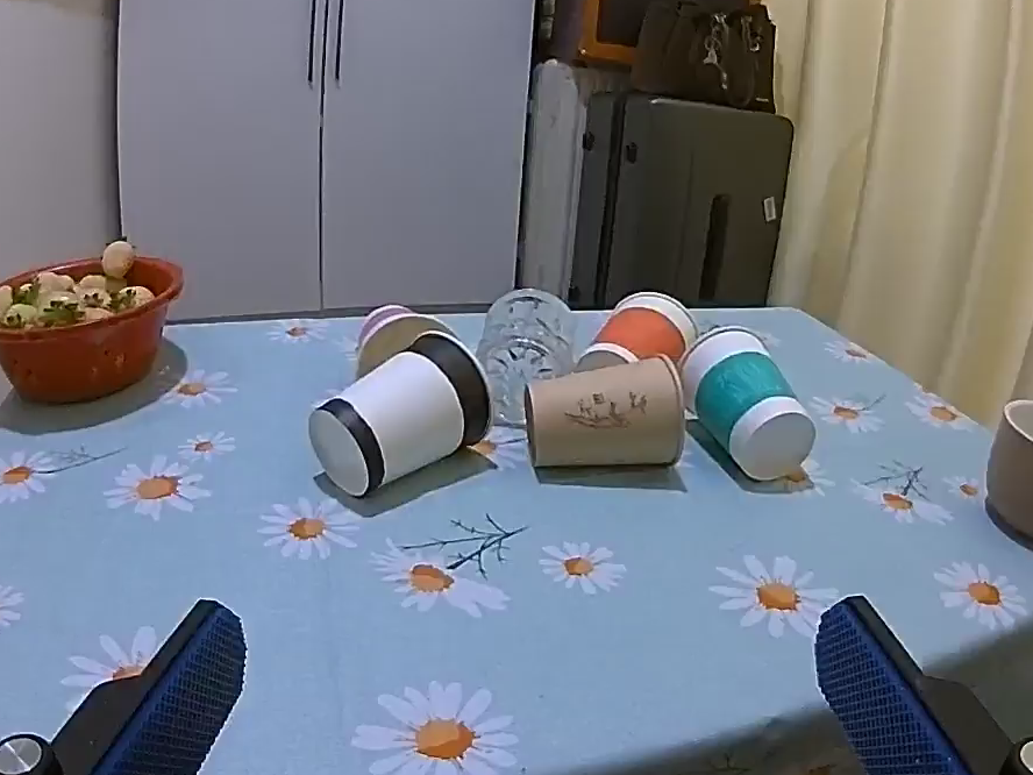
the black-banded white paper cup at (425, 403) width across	6.2 cm
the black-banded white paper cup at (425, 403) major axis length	10.7 cm
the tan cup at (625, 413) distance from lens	41.8 cm
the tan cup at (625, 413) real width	5.8 cm
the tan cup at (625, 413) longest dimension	9.2 cm
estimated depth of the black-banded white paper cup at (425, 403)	40.1 cm
